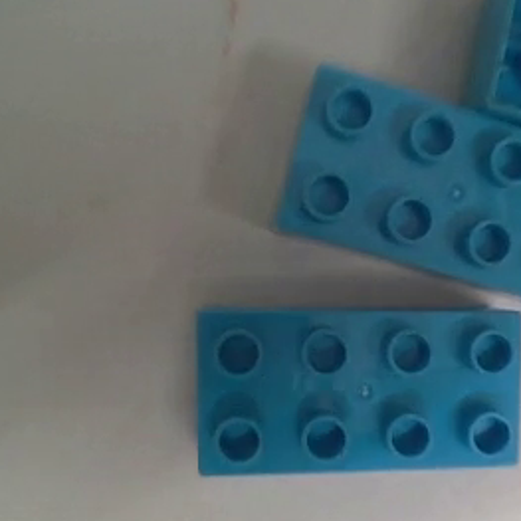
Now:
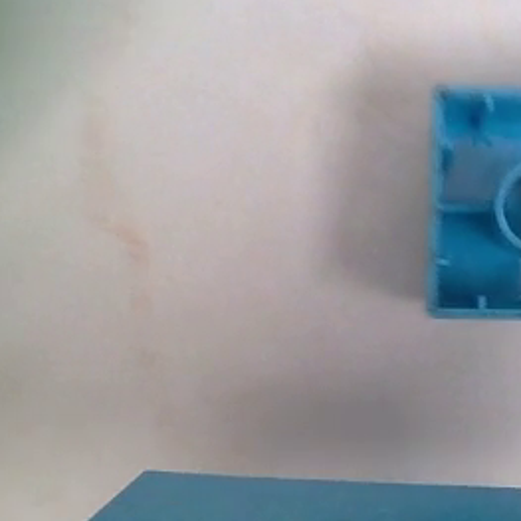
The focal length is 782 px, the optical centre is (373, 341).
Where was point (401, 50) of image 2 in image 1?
out of view
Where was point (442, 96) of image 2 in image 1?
out of view
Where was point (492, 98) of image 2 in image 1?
out of view
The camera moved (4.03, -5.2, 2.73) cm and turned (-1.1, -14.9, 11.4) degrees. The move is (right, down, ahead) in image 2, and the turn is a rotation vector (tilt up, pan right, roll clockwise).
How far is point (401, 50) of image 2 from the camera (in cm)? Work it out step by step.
In image 1: out of view, so can't triangulate
Estimated depth ≈ 12.7 cm
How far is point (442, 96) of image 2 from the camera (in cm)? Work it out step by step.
In image 1: out of view, so can't triangulate
Estimated depth ≈ 10.8 cm
